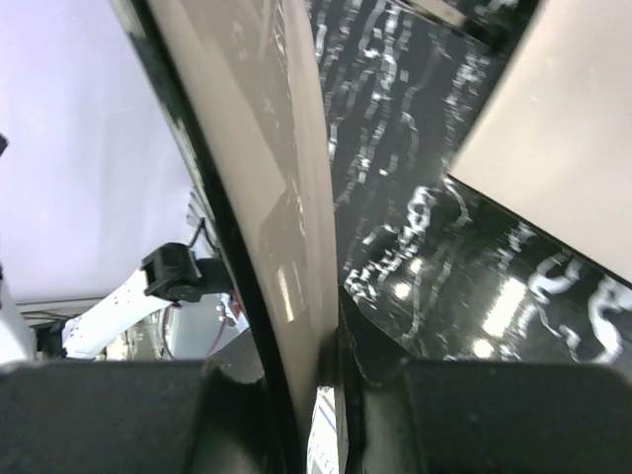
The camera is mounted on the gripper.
Depth-wise, of point (x=153, y=174) and point (x=495, y=232), the nearer is point (x=495, y=232).
Depth-wise, of point (x=554, y=303) and point (x=153, y=378), the nearer is point (x=153, y=378).
Depth-wise, of point (x=350, y=202) and point (x=594, y=67), the nearer is point (x=594, y=67).
Point (x=211, y=289) has a depth from the camera of 64 centimeters.
Point (x=495, y=232) and point (x=350, y=202) are 18 centimeters apart.
